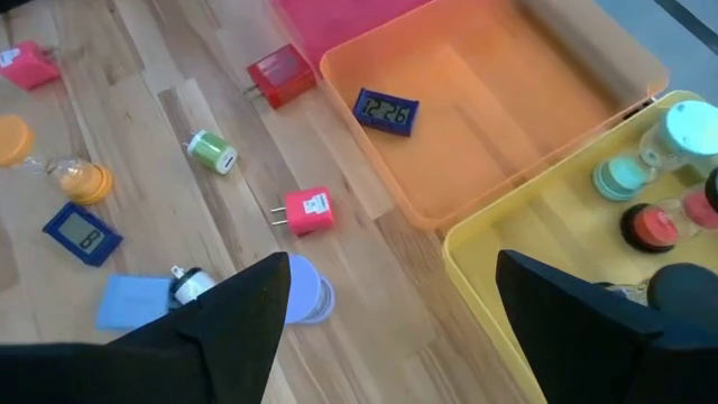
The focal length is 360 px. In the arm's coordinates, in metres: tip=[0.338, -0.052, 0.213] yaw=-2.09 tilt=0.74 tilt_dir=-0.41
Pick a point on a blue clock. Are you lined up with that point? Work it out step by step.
Blue clock: pixel (82, 233)
Where the gripper would land if it went straight down: (404, 315)
Gap right in the image ≈ -0.298 m
Gap up in the image ≈ 0.073 m
Image right, in the arm's axes = (cos(yaw), sin(yaw)) = (cos(-2.09), sin(-2.09)) = (-0.496, -0.868)
Image up, in the arm's axes = (-sin(yaw), cos(yaw)) = (0.868, -0.496)
Move = gap right × image right + gap up × image up = -0.298 × (-0.496, -0.868) + 0.073 × (0.868, -0.496) = (0.211, 0.222) m
Goal = tip + move = (0.338, -0.052) + (0.211, 0.222) = (0.549, 0.170) m
Distance to move = √(0.211² + 0.222²) = 0.306 m
Lined up (within 0.02 m)? 0.306 ≥ 0.02, so no
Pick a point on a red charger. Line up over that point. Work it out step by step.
Red charger: pixel (281, 76)
Where the gripper would land if it went straight down: (404, 315)
Gap right in the image ≈ -0.117 m
Gap up in the image ≈ 0.233 m
Image right, in the arm's axes = (cos(yaw), sin(yaw)) = (cos(-2.09), sin(-2.09)) = (-0.496, -0.868)
Image up, in the arm's axes = (-sin(yaw), cos(yaw)) = (0.868, -0.496)
Move = gap right × image right + gap up × image up = -0.117 × (-0.496, -0.868) + 0.233 × (0.868, -0.496) = (0.260, -0.014) m
Goal = tip + move = (0.338, -0.052) + (0.260, -0.014) = (0.598, -0.066) m
Distance to move = √(0.260² + (-0.014)²) = 0.260 m
Lined up before the move (within 0.02 m)? 0.260 ≥ 0.02, so no
